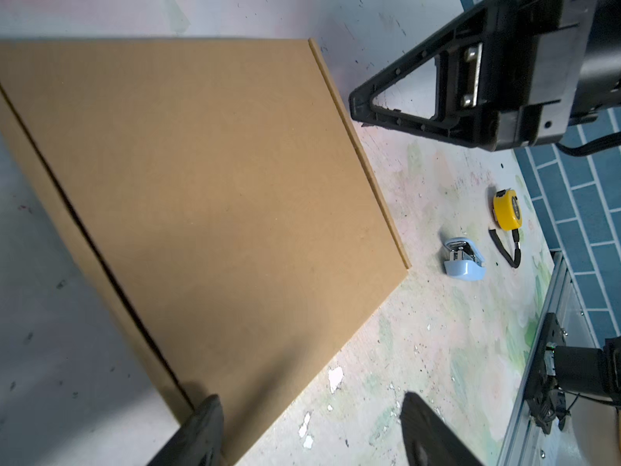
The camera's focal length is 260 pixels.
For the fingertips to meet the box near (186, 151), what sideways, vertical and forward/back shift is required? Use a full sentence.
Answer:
To land the fingertips on the box near (186, 151), translate the gripper 2.1 inches to the left, 2.9 inches up and 2.5 inches forward.
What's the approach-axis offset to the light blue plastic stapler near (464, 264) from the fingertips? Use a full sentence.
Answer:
To be level with the light blue plastic stapler near (464, 264), the gripper must still advance 7.3 inches.
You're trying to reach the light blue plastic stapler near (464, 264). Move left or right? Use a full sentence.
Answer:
From the hand's current position, the light blue plastic stapler near (464, 264) is to the right.
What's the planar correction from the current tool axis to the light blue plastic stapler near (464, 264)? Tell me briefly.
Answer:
You'd move 6.7 inches to the right and 1.9 inches down.
